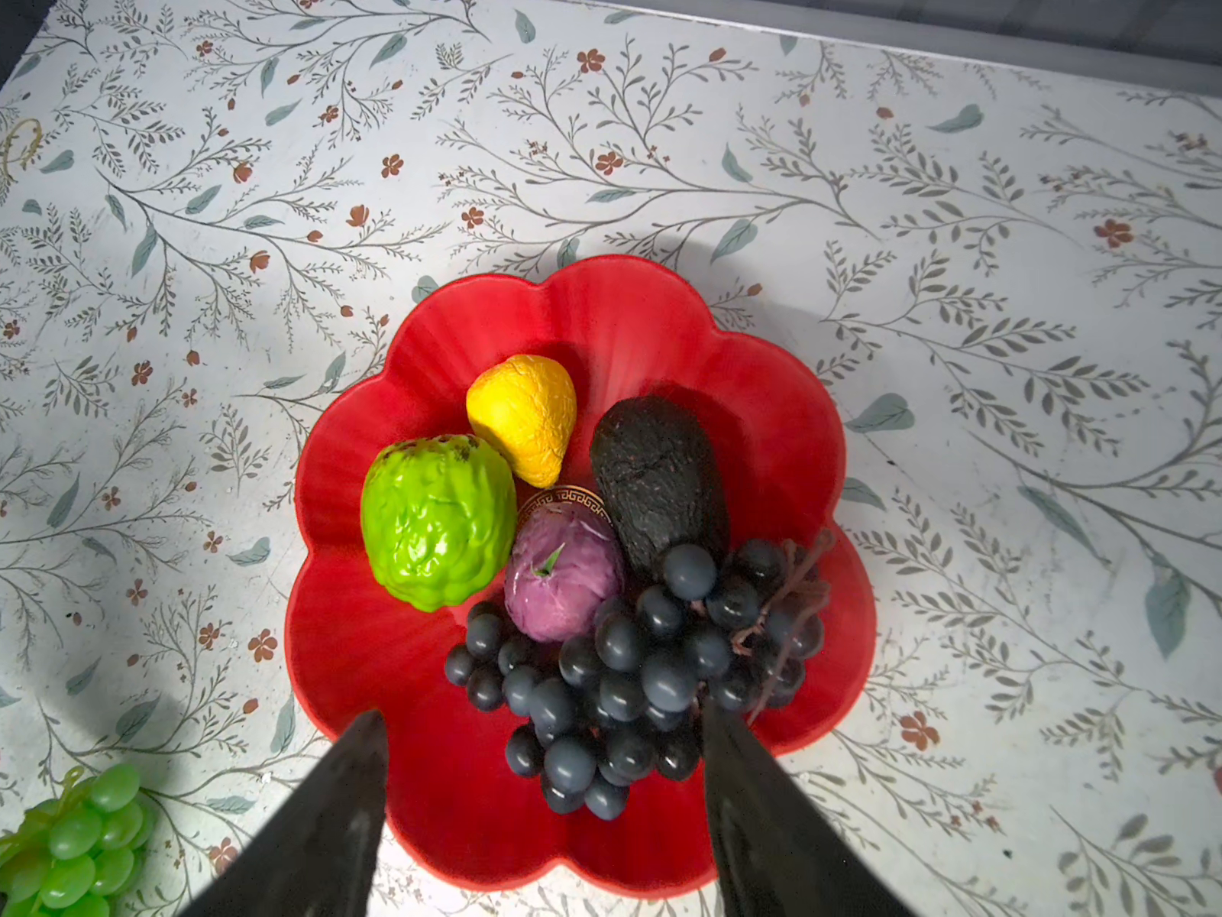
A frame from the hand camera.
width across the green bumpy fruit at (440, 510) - 6.6 centimeters
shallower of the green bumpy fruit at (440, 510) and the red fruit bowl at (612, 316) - The green bumpy fruit
